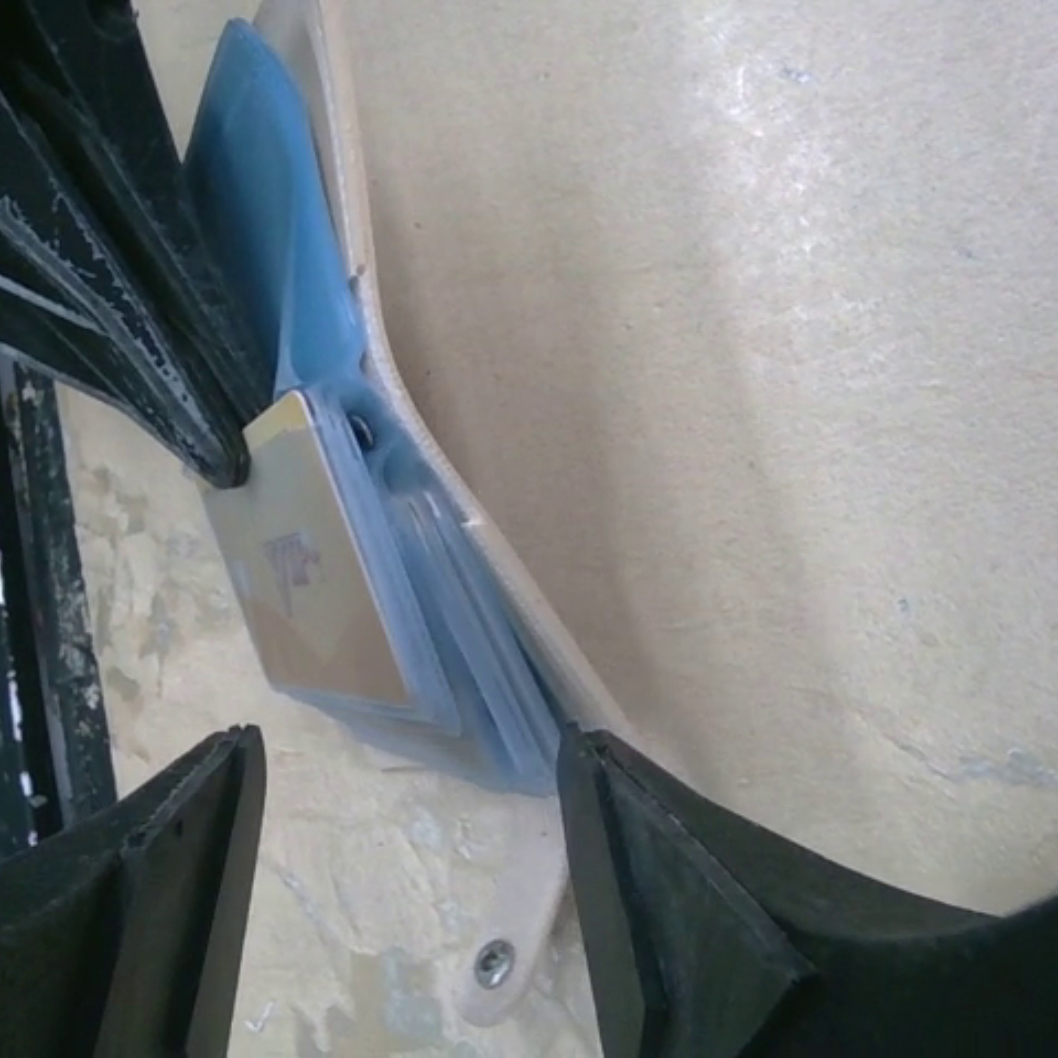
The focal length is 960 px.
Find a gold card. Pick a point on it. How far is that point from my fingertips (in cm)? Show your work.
Where the fingertips would meet: at (409, 776), depth ≈ 14.6 cm
Gold card: at (281, 516), depth ≈ 17.7 cm
Forward = object depth - fingertip depth = 17.7 - 14.6 = 3.1 cm
Right of the fingertips ≈ -2.4 cm
Down from the fingertips ≈ -4.0 cm
Distance = sqrt(forward^2 + right^2 + down^2) = sqrt(3.1^2 + (-2.4)^2 + (-4.0)^2) = 5.6 cm
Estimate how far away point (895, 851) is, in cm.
19.0
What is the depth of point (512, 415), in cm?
23.7
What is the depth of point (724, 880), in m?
0.082
